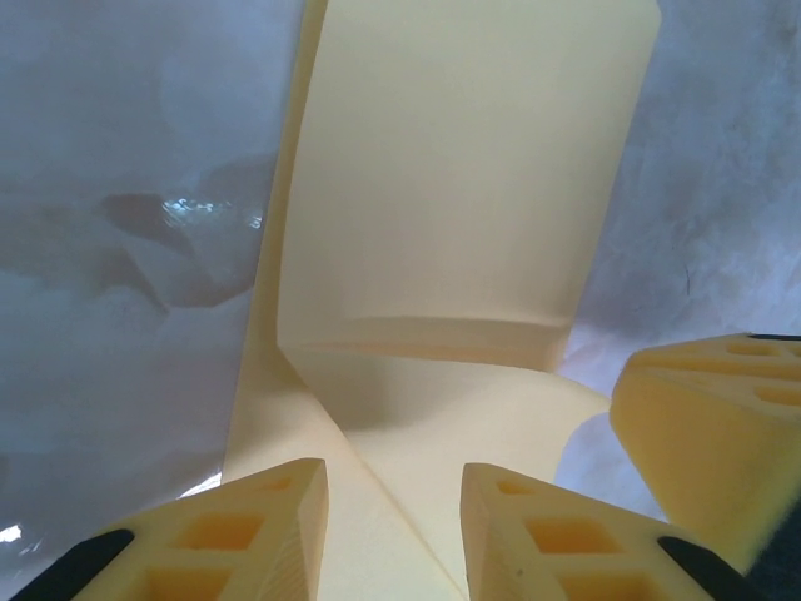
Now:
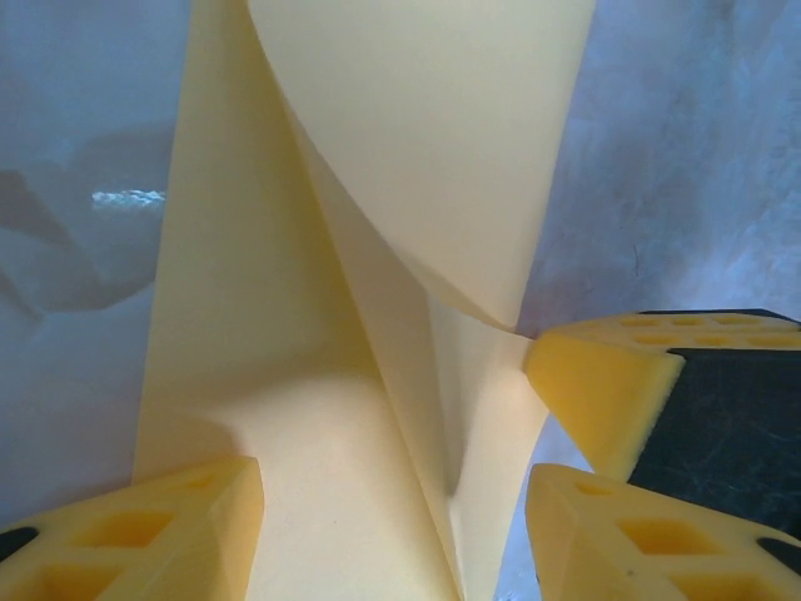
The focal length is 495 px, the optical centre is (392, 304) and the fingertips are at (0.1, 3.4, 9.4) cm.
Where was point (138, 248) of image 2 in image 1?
[242, 257]
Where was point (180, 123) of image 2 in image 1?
[280, 157]
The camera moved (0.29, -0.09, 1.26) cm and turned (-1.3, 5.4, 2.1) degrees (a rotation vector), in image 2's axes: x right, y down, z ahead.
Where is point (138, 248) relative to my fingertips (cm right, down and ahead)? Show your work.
Match in image 1: (242, 257)
Lens distortion: small
Corrected for the turn = (242, 257) rotated by (1.3, -5.4, -2.1) degrees = (187, 250)
Shift in x = 187 - 138 = 49 px
Pixels from centre = 187 - 392 = -205 px
Depth = (focal length * move right - pixels from centre * move ahead) / shift = (495 * 0.29 - (-205) * 1.26) / 49 = (143.55 - (-258.3)) / 49 = 401.85 / 49 = 8.2 cm
Right of the camera = (x - centre x) * depth / focal length = (138 - 392) * 8.2 / 495 = -4.2 cm
Down from the camera = (y - centre y) * depth / focal length = (248 - 304) * 8.2 / 495 = -0.9 cm
From the fingertips = (right, down, depth) - fingertips = (-4.2, -0.9, 8.2) - (0.1, 3.4, 9.4) = (-4.3, -4.3, -1.2) cm
Between the fingers? no
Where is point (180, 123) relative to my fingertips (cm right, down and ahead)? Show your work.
Match in image 1: (280, 157)
Lens distortion: small
Corrected for the turn = (280, 157) rotated by (1.3, -5.4, -2.1) degrees = (223, 146)
Shift in x = 223 - 180 = 43 px
Pixels from centre = 223 - 392 = -169 px
Depth = (focal length * move right - pixels from centre * move ahead) / shift = (495 * 0.29 - (-169) * 1.26) / 43 = (143.55 - (-212.94)) / 43 = 356.49 / 43 = 8.3 cm
Right of the camera = (x - centre x) * depth / focal length = (180 - 392) * 8.3 / 495 = -3.6 cm
Down from the camera = (y - centre y) * depth / focal length = (123 - 304) * 8.3 / 495 = -3.0 cm
From the fingertips = (right, down, depth) - fingertips = (-3.6, -3.0, 8.3) - (0.1, 3.4, 9.4) = (-3.7, -6.4, -1.1) cm
Between the fingers? no
